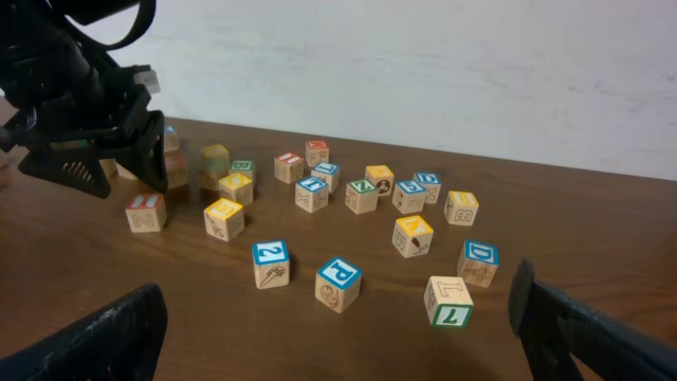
Prompt: In a mirror-image copy of the picture, is the block seen at x=340, y=275 farther right than the blue-faced cube seen at x=478, y=258?
Response: yes

Prompt: Suppose a toss meant for the blue-faced cube seen at x=478, y=258 hit the block seen at x=340, y=275 instead. Did it go wide to the left or right of the target, as seen by the camera?
Response: left

